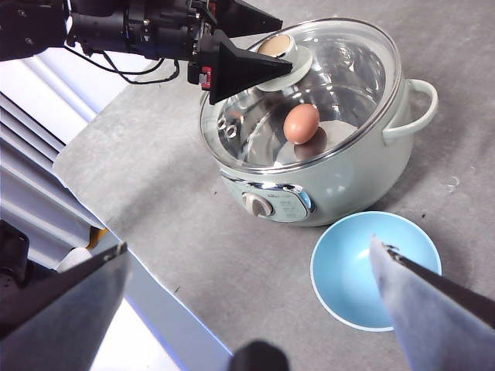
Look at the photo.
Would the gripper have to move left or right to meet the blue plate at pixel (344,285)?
right

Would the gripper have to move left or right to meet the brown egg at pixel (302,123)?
right

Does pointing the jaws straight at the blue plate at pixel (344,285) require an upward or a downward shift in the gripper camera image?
down

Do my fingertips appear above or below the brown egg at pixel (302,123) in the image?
below

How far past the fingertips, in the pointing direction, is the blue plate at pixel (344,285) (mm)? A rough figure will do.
195 mm

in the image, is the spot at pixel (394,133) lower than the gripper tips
no

